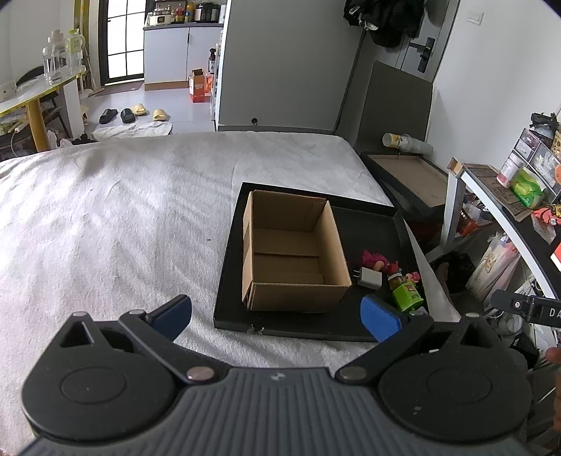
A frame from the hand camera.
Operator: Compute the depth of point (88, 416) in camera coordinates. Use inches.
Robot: 1.5 in
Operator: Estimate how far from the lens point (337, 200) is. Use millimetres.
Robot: 512 mm
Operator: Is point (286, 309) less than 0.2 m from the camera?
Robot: No
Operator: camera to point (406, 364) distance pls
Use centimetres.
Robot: 6.0 cm
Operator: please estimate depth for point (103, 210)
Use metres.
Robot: 0.448 m
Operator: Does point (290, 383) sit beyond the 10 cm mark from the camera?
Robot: No
